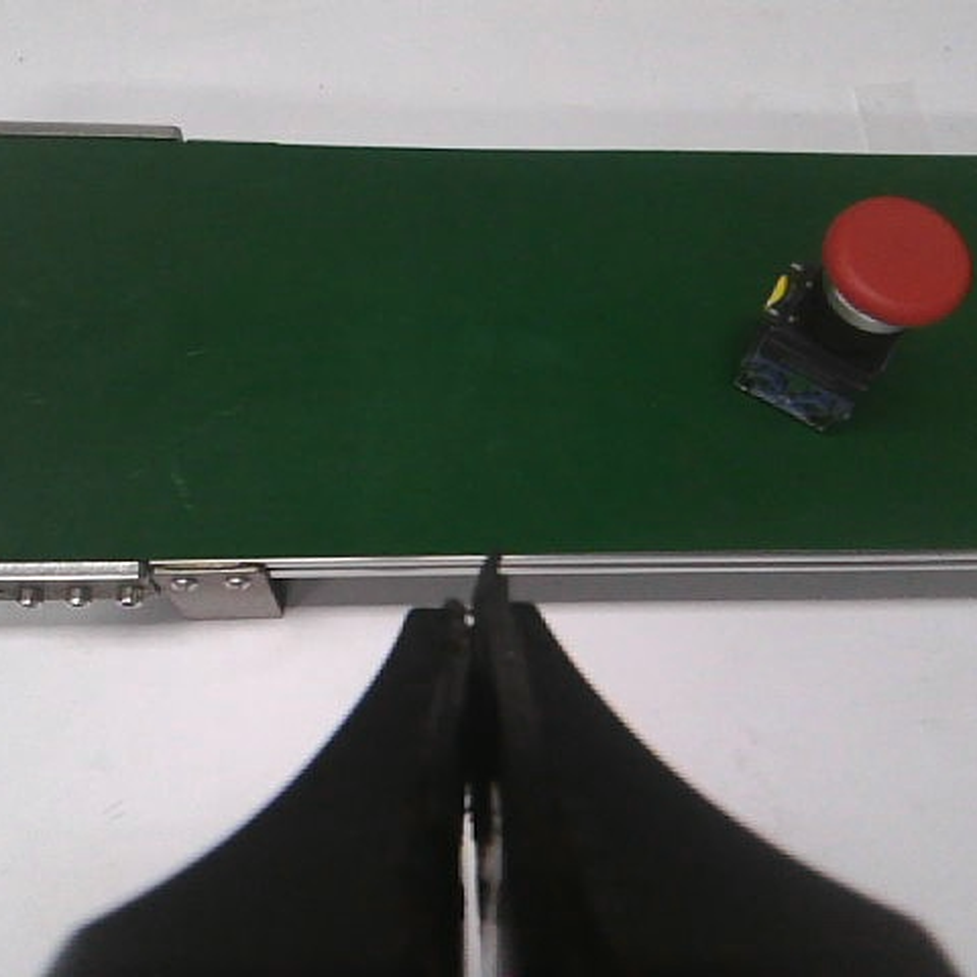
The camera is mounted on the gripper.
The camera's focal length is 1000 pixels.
[request] Does a 2 centimetres opening suffice to grasp the red button at (896, 255) across its width?
[a] Yes
[b] No
[reply] b
[request] Depth reading at the red button at (896, 255)?
[a] 26.5 centimetres
[b] 12.7 centimetres
[reply] a
